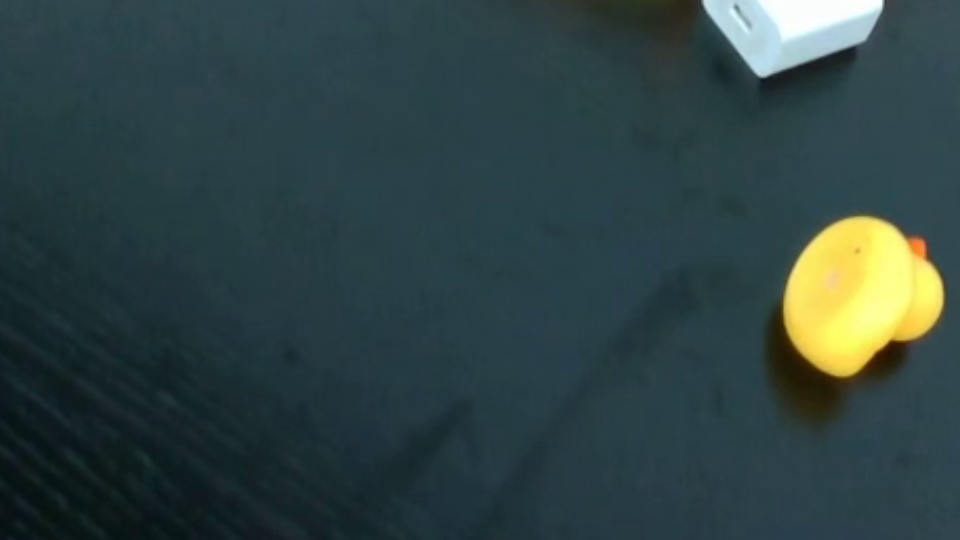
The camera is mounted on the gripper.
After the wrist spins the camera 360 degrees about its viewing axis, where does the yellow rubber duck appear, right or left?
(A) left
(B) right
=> (B) right
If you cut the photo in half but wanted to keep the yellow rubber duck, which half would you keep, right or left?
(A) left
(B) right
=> (B) right
